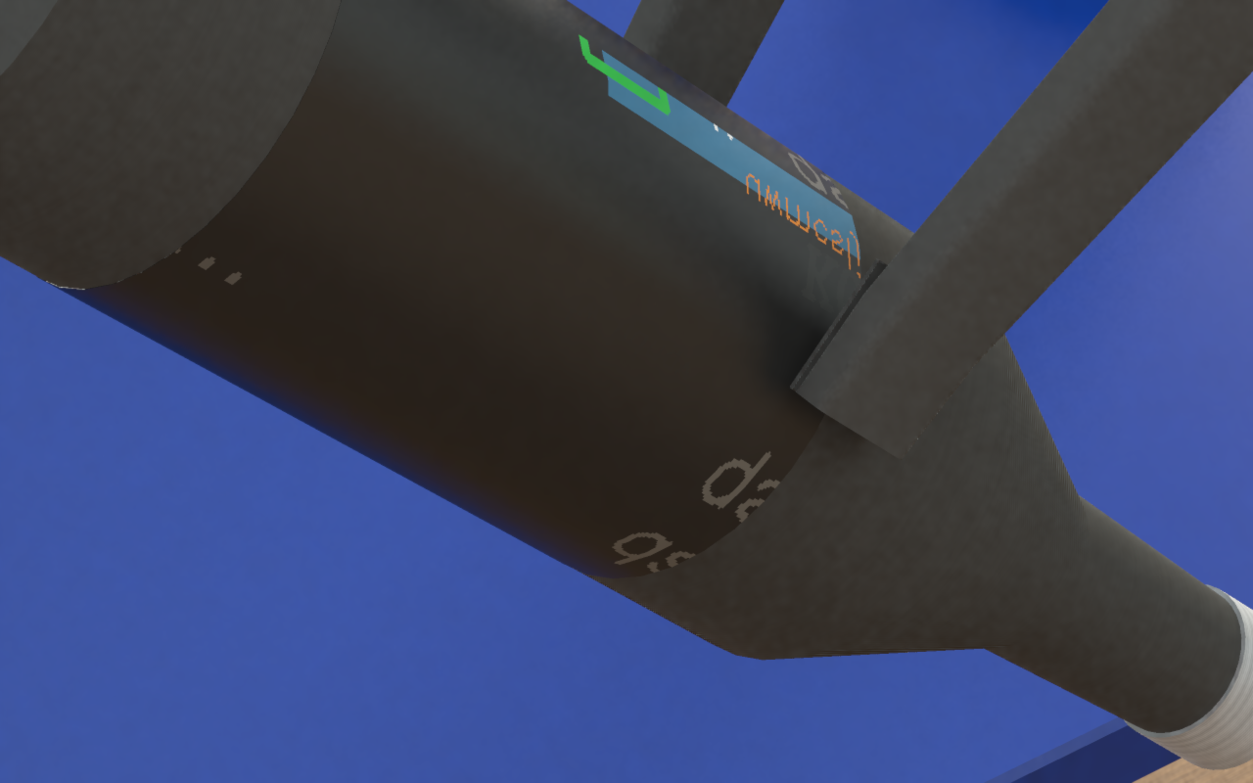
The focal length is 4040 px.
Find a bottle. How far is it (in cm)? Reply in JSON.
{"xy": [578, 328], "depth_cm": 59.4}
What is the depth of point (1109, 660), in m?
0.707
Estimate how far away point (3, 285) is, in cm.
105.7
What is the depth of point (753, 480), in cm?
62.2
